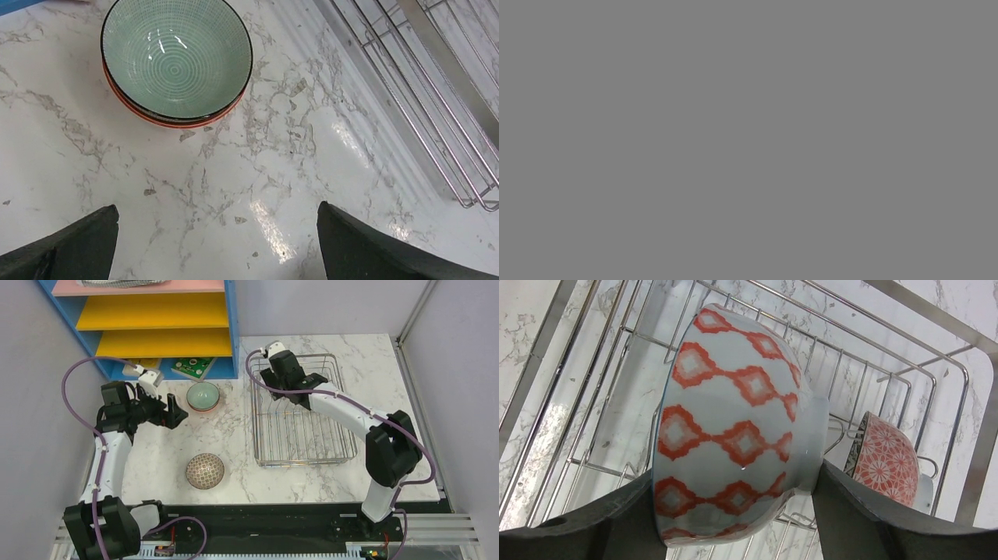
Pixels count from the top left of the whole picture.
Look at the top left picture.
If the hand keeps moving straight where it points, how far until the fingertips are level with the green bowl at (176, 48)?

190 millimeters.

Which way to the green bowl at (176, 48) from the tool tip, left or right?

Left.

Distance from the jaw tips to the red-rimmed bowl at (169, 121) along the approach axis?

105 millimeters.

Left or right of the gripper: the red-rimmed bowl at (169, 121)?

Left.

